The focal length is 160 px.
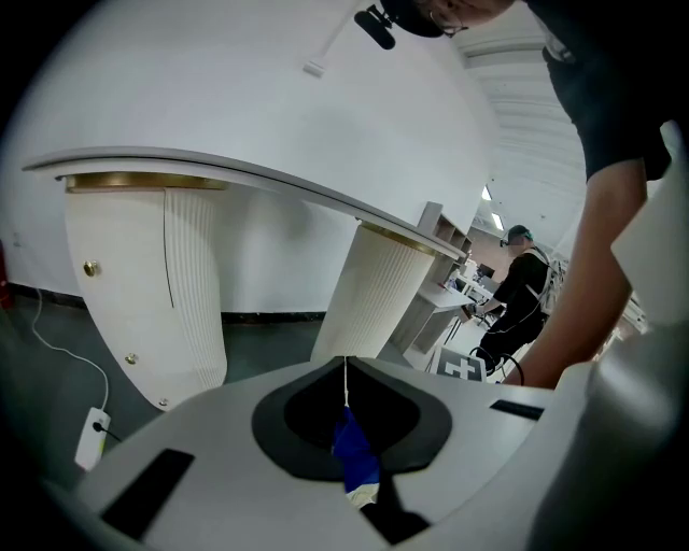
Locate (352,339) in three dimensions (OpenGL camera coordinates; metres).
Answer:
(0.033, -0.235, -0.589)

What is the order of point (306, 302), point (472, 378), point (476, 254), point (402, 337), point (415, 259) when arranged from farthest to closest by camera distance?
point (476, 254) > point (402, 337) > point (306, 302) > point (415, 259) > point (472, 378)

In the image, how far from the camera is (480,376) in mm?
129

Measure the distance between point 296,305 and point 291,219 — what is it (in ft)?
1.681

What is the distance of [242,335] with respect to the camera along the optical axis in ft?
2.564

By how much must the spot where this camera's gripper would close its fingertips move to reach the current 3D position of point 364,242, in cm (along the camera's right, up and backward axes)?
(5.5, 16.1, -38.3)

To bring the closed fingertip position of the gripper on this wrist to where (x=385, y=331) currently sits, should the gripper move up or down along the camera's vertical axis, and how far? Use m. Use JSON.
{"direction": "down", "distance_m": 0.154}

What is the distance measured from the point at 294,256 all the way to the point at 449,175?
130.4cm

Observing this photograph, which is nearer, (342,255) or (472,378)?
(472,378)

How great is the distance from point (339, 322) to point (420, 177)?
3.372 feet

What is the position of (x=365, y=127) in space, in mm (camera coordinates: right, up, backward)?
(105, 732, -622)

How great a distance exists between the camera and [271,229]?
698 mm

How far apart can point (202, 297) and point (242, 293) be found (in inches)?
18.92

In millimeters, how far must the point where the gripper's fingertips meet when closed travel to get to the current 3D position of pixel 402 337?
1235

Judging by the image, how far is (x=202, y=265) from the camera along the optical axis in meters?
0.296

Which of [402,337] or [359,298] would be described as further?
[402,337]

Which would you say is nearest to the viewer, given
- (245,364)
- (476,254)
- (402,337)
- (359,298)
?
(359,298)

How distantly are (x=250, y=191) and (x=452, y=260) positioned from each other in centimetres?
162.8

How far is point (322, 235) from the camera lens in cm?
83.4

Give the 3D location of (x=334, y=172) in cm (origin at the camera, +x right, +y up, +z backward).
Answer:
(-4.5, 49.2, -68.4)

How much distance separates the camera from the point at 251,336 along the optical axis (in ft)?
2.626

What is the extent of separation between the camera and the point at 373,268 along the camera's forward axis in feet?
1.598

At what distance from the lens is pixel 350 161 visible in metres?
0.688

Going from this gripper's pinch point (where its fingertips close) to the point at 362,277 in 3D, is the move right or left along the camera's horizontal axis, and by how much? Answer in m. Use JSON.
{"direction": "right", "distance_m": 0.050}

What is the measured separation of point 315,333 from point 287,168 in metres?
0.926

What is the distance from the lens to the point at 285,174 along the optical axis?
0.601 feet

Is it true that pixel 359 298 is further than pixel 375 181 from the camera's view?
No
